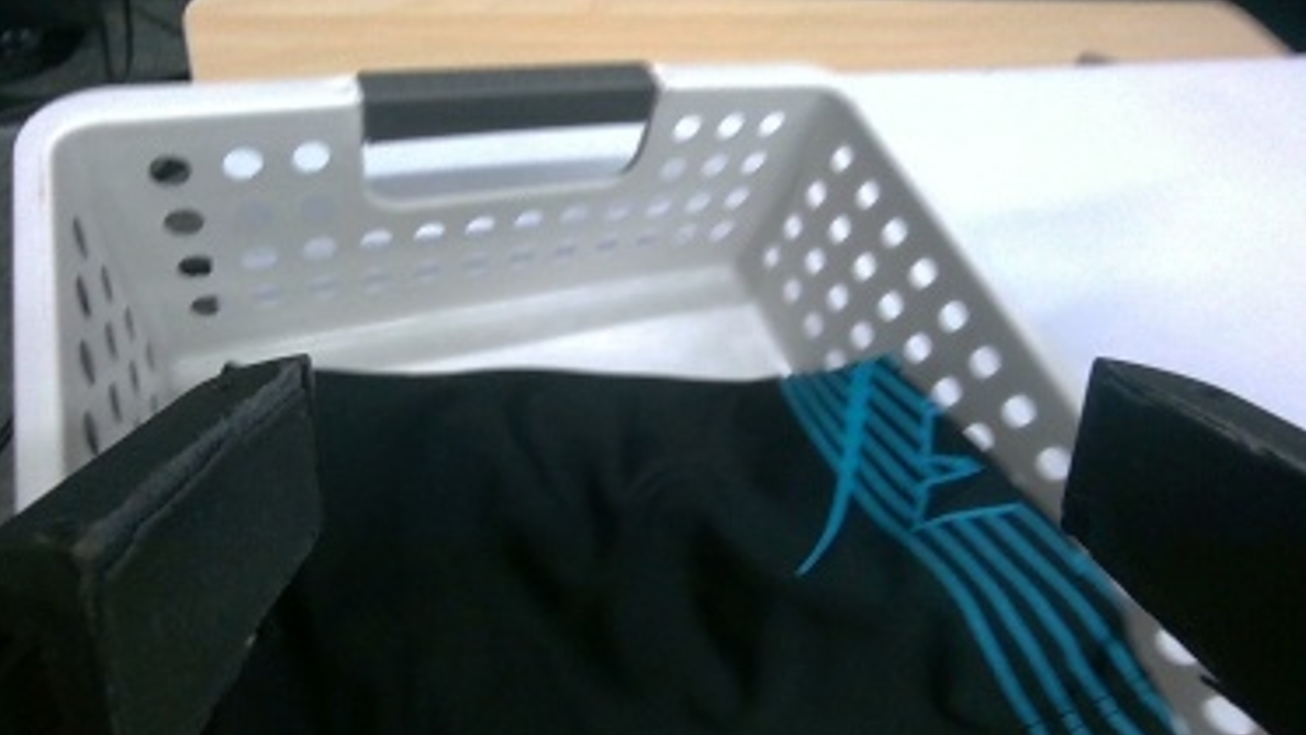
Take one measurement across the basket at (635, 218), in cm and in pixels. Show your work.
Physical span: about 20.9 cm
Edge pixels: (15, 285), (985, 288)
Apparent span = sqrt((985 - 15)^2 + (288 - 285)^2) = 970 px
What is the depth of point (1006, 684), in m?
0.166
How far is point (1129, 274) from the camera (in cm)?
35.8
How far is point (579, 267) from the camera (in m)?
0.251
